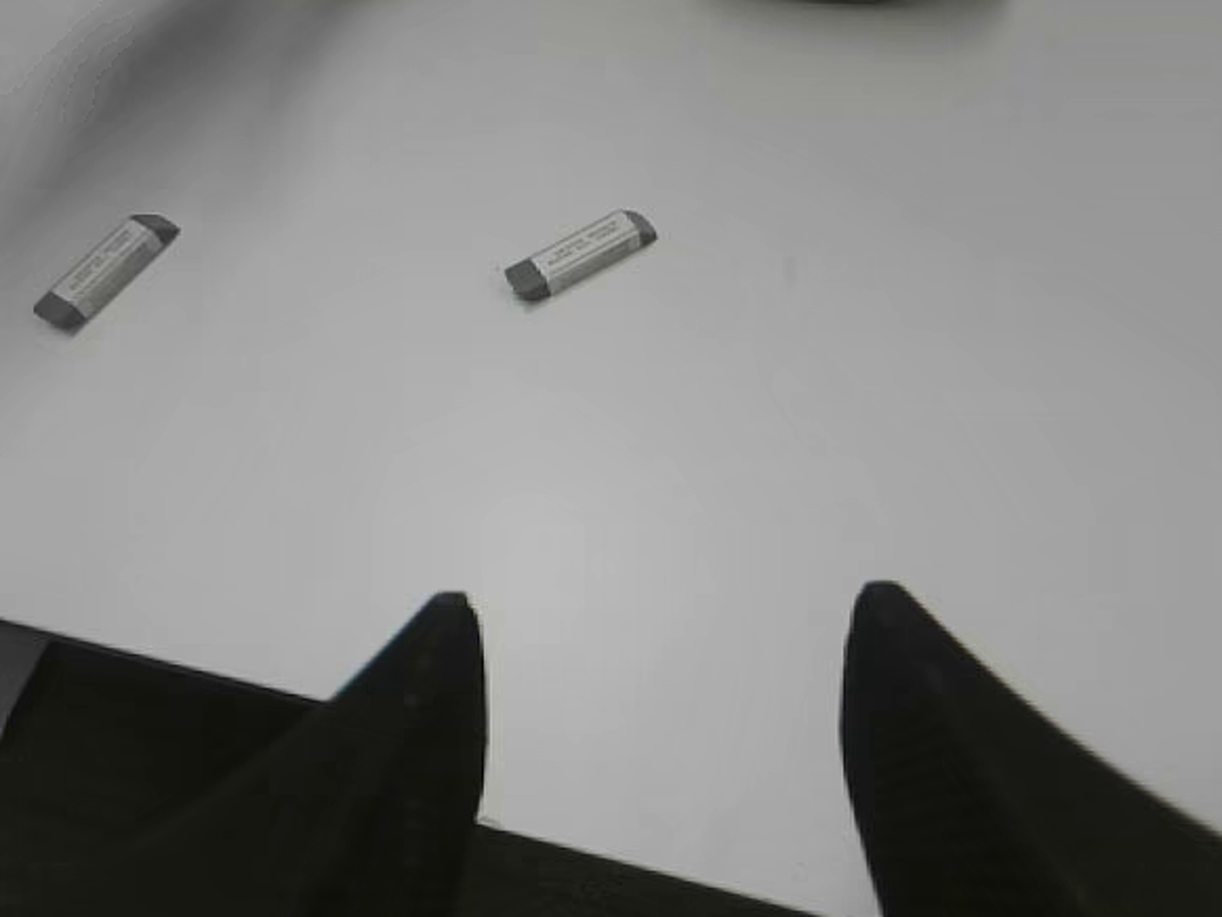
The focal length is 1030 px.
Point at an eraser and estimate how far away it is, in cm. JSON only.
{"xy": [619, 234], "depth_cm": 41.6}
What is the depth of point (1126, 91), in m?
0.451
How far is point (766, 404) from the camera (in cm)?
38.6
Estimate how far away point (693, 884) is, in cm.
31.0
